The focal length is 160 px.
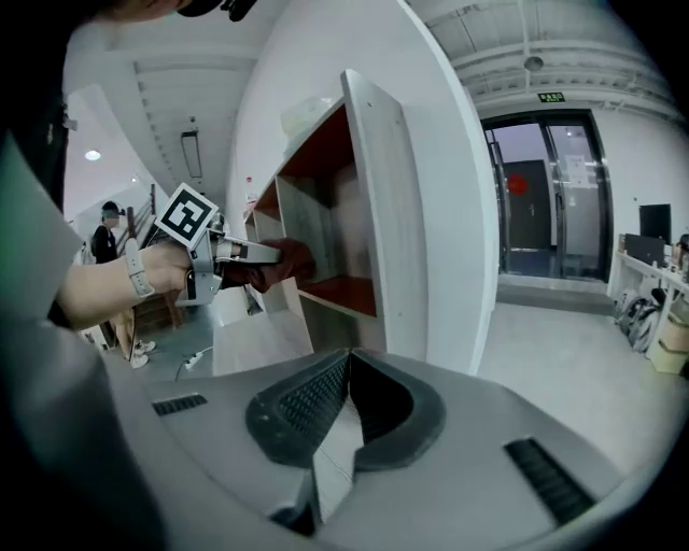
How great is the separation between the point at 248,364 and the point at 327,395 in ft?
2.013

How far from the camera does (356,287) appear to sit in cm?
32.7

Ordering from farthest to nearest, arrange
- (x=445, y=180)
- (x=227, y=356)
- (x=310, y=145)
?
1. (x=227, y=356)
2. (x=310, y=145)
3. (x=445, y=180)

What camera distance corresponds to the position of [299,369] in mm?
76

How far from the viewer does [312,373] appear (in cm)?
7.3

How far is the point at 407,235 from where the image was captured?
210mm

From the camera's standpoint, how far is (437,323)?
0.887ft

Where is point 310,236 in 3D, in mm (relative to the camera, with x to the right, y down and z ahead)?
(-93, -88, 396)

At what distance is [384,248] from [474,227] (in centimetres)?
14.4

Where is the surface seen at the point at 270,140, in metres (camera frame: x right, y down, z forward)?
(-0.378, -0.643, 0.627)

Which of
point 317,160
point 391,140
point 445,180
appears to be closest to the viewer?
point 391,140

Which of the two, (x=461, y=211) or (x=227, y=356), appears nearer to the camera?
(x=461, y=211)

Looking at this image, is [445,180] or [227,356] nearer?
[445,180]

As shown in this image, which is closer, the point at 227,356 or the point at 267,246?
the point at 267,246

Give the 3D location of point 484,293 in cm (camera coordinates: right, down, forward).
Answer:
(20.9, 3.3, 20.4)

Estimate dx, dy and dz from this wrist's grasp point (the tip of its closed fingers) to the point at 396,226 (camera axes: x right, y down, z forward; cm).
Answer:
(6.7, -10.8, 8.5)

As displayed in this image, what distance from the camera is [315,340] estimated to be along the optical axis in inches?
16.54

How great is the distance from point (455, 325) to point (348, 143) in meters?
0.372

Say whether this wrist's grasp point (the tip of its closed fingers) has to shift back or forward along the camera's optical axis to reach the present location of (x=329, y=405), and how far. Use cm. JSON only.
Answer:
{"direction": "back", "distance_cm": 2.4}

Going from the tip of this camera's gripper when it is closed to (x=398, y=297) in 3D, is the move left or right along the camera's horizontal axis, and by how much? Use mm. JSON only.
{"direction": "right", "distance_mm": 73}

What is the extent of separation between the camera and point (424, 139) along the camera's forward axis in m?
0.201

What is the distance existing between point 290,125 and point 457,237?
1.102ft

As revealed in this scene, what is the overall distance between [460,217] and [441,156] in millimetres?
97

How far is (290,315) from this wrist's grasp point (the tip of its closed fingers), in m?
0.849

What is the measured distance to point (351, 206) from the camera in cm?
36.8

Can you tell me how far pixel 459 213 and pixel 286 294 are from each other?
903mm

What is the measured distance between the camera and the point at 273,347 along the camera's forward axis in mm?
600
